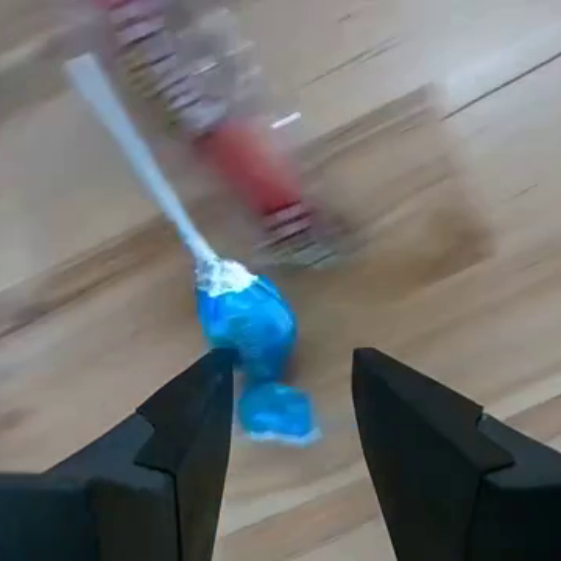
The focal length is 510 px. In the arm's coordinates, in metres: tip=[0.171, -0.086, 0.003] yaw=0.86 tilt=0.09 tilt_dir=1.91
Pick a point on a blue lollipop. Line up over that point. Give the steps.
Blue lollipop: pixel (250, 324)
Spot straight below the gripper: (295, 355)
Error right in the picture ≈ -0.011 m
Error up in the picture ≈ 0.009 m
Picture right, in the arm's axes = (cos(yaw), sin(yaw)) = (cos(0.86), sin(0.86)) = (0.652, 0.758)
Picture up, in the arm's axes = (-sin(yaw), cos(yaw)) = (-0.758, 0.652)
Move = error right * picture right + error up * picture up = -0.011 * (0.652, 0.758) + 0.009 * (-0.758, 0.652) = (-0.014, -0.002) m
Goal = tip + move = (0.171, -0.086) + (-0.014, -0.002) = (0.157, -0.088) m
Distance to move = sqrt((-0.014)^2 + (-0.002)^2) = 0.014 m
Lined up before moving (within 0.02 m)? 0.014 < 0.02, so yes
